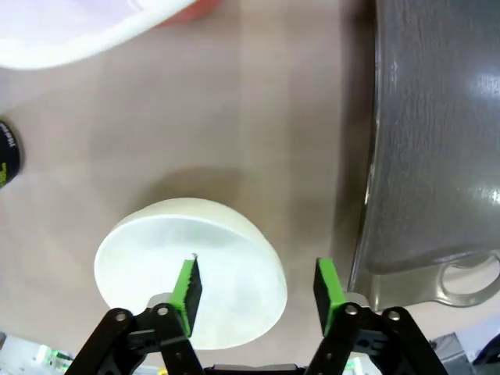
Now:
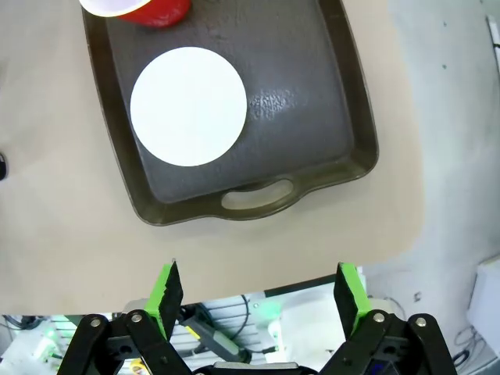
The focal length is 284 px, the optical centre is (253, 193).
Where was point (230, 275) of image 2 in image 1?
hidden
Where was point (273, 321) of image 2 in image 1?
hidden
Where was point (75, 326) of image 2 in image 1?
[93, 330]
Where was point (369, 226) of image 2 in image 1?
out of view
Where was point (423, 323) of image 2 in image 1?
on the gripper
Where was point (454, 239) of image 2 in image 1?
hidden
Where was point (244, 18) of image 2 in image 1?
out of view
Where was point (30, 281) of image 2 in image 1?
[60, 323]
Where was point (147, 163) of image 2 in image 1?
[377, 220]
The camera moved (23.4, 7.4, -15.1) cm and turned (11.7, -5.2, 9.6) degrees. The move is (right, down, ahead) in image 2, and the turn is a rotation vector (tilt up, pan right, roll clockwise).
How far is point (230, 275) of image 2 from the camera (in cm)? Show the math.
Match in image 1: hidden, so can't triangulate
Depth ≈ 36.6 cm
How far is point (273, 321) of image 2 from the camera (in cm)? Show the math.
Match in image 1: hidden, so can't triangulate
Depth ≈ 54.2 cm
